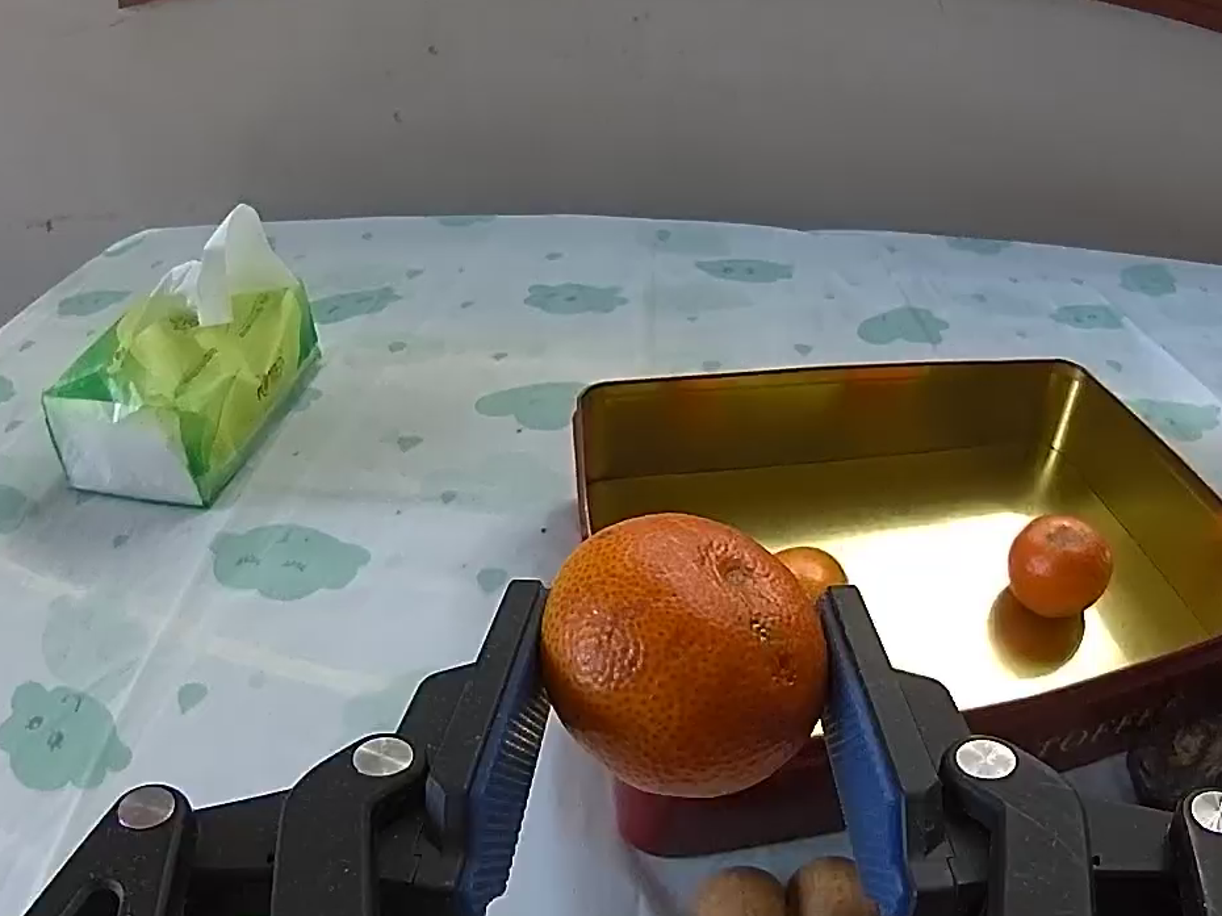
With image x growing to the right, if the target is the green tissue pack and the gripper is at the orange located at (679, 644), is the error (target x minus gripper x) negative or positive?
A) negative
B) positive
A
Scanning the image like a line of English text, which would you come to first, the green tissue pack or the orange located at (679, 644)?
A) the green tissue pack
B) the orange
A
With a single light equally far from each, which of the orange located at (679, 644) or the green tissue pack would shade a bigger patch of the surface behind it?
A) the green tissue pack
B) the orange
A
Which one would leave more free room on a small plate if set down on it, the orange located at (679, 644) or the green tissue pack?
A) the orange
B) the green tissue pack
A
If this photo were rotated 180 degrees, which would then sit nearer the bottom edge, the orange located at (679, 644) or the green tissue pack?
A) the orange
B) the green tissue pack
B
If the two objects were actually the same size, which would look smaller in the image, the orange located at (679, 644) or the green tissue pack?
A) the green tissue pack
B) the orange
A
